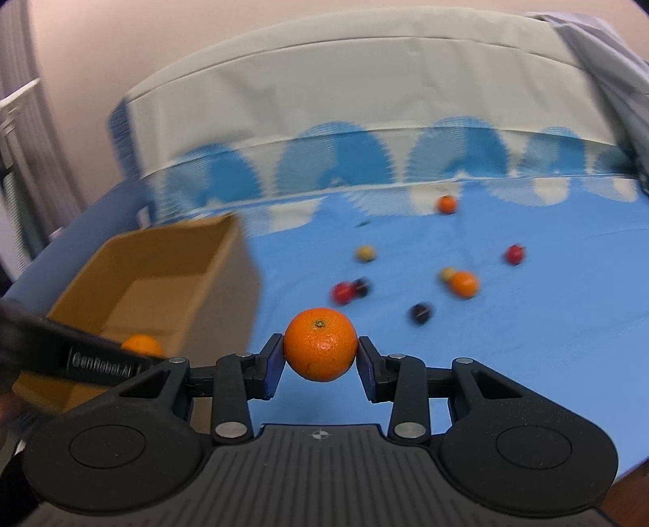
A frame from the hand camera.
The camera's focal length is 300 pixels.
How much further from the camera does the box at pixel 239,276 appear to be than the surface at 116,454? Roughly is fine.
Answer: 35 cm.
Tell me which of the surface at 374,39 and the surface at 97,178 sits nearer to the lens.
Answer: The surface at 374,39.
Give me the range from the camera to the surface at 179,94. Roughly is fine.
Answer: 57 cm.
